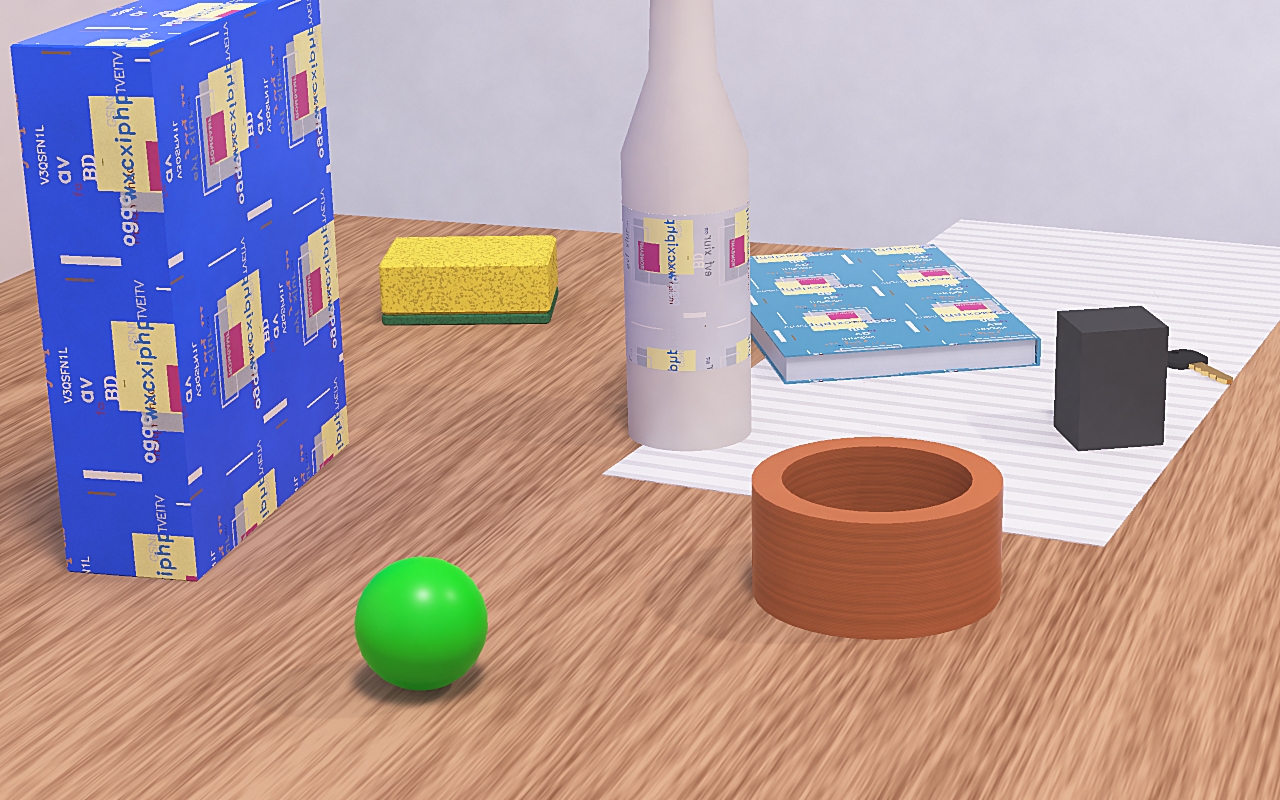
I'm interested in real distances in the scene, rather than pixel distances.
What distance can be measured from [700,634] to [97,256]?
0.284 m

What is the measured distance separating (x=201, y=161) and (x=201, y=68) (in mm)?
38

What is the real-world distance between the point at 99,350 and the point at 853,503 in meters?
0.316

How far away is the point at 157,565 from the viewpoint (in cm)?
98.1

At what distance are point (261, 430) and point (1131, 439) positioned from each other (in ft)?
1.323

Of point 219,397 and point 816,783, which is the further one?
point 219,397

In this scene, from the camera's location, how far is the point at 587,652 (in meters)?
0.902

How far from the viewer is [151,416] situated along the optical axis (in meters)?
0.959

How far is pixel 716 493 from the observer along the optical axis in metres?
1.063

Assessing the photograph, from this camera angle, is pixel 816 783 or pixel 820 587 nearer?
pixel 816 783

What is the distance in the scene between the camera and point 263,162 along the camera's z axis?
102.1 cm

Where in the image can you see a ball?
(421, 623)

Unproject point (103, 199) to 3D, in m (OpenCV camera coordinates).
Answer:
(-0.213, -0.080, 0.934)

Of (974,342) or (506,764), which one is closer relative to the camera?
(506,764)

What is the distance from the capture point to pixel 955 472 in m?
0.957

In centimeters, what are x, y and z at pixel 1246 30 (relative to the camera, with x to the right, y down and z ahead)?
(40.8, -24.9, 158.5)

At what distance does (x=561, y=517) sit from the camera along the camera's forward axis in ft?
3.411

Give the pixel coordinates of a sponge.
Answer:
[469,280]

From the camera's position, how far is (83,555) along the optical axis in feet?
3.243
